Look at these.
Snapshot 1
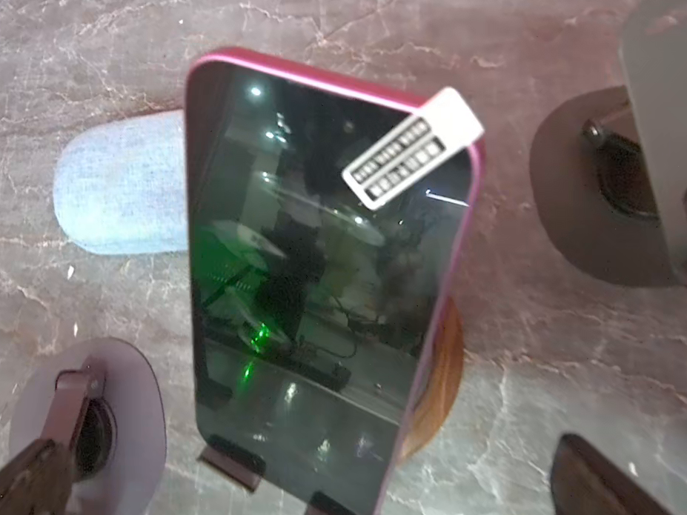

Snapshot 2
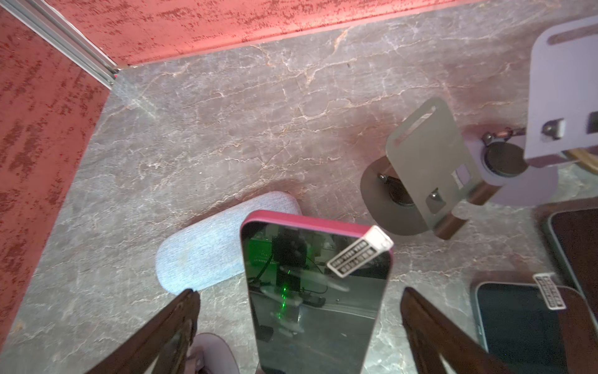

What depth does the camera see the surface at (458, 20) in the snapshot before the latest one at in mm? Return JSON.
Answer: {"result_mm": 248}
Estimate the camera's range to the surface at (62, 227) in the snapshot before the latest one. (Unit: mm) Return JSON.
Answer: {"result_mm": 243}
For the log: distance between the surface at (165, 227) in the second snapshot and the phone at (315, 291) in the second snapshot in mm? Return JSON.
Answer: {"result_mm": 237}
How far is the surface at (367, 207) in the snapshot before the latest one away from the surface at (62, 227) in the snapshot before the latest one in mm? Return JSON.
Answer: {"result_mm": 197}
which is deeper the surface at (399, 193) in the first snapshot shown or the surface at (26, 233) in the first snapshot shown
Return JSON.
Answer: {"result": "surface at (26, 233) in the first snapshot shown"}
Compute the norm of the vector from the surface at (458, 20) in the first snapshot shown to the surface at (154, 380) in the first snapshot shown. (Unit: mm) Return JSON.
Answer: {"result_mm": 224}
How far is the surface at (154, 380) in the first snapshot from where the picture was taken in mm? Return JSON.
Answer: {"result_mm": 241}
